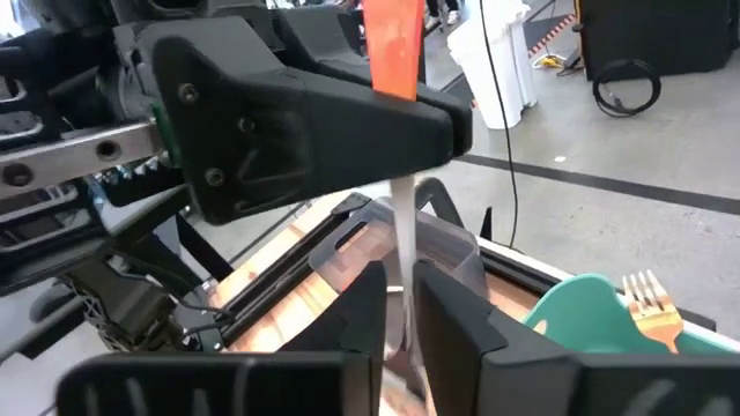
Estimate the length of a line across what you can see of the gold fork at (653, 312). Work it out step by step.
True size ≈ 2.9 cm
Edge pixels: (635, 324), (672, 302)
Size in the image = √((672 - 635)² + (324 - 302)²) = 43 px
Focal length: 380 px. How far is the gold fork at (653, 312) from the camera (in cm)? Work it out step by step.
Depth = focal length · true size / size in the image = 380 · 2.9 / 43 = 25.6 cm
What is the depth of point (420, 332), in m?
0.096
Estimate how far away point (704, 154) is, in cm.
144.6
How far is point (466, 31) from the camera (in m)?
2.025
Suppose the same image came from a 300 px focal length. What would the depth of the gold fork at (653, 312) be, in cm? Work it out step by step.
Depth = focal length · true size / size in the image = 300 · 2.9 / 43 = 20.2 cm
